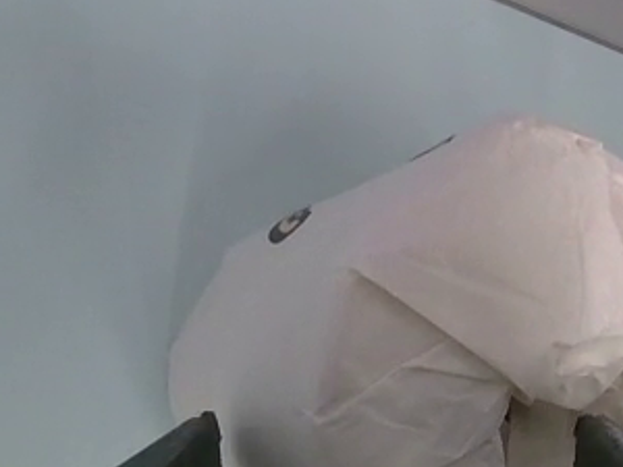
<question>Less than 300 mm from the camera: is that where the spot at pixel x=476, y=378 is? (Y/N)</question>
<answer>Y</answer>
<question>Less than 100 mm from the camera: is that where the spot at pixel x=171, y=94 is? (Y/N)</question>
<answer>N</answer>
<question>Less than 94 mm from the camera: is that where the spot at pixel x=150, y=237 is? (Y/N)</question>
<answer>N</answer>
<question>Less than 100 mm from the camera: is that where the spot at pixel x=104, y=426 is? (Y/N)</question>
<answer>N</answer>
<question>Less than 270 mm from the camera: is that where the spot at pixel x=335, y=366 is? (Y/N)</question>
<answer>Y</answer>
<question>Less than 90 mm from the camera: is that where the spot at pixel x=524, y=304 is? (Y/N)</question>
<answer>N</answer>
